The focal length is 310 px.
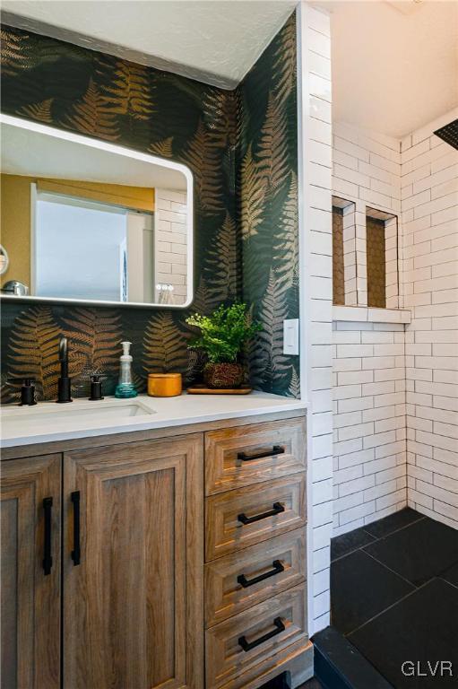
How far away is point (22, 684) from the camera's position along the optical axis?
28.9 inches

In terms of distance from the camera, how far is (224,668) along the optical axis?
98 cm

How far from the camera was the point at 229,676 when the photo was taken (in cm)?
99

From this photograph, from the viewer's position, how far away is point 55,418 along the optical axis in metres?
1.12

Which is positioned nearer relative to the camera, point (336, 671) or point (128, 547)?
point (128, 547)

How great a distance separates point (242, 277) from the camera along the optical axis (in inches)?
63.4

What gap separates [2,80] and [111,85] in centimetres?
42

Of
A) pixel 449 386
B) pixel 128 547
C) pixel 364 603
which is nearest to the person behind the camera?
pixel 128 547

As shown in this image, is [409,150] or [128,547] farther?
[409,150]

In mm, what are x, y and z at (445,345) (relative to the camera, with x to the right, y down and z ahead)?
(1381, 9, 1974)

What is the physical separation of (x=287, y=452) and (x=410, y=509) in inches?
66.5

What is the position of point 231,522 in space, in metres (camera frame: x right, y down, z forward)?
(0.01, 0.57, 0.99)

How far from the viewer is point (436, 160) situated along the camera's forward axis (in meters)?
2.00

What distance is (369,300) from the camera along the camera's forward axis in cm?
209

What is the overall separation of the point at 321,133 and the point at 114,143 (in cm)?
89

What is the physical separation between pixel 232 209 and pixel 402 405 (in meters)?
1.75

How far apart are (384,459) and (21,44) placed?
2849mm

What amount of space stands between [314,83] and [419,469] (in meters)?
2.30

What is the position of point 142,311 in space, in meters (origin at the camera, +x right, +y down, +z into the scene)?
(-0.40, -0.15, 1.43)

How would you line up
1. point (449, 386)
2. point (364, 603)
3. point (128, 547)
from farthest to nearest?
point (449, 386) > point (364, 603) > point (128, 547)

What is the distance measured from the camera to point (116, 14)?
4.09ft

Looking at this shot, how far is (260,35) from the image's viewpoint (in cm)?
135

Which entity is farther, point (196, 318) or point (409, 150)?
point (409, 150)
